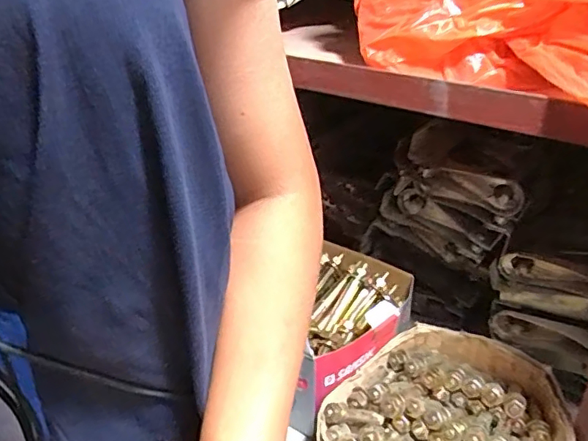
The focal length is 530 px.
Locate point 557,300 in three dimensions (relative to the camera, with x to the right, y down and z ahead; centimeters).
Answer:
(26.0, 7.9, 52.0)

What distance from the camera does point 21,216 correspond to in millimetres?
212

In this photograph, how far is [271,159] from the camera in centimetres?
30.7

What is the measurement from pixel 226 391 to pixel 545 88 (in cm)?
30.6

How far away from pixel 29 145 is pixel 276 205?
15.1 cm

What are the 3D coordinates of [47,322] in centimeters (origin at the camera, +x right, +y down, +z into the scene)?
(-11.6, 4.9, 25.3)

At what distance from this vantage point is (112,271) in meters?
0.242

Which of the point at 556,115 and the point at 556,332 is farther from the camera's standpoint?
the point at 556,332

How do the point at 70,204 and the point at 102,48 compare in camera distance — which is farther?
the point at 70,204

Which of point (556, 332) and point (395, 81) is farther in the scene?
point (556, 332)

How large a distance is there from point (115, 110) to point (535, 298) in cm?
47.7

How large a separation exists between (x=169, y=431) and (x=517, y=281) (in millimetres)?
391

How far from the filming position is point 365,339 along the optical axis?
0.516 m

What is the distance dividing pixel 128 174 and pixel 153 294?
0.072 m

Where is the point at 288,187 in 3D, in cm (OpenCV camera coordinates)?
(-0.3, -1.9, 32.0)

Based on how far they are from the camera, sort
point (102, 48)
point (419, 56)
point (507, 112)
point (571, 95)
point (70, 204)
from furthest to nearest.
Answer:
point (419, 56)
point (507, 112)
point (571, 95)
point (70, 204)
point (102, 48)

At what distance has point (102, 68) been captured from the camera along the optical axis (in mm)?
187

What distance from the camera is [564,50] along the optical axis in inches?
15.42

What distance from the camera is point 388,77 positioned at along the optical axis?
450 millimetres

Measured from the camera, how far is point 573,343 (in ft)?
1.708

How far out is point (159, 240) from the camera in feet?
0.803

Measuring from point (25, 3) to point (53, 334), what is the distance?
156mm

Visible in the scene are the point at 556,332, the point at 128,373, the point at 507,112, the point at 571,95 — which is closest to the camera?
the point at 128,373
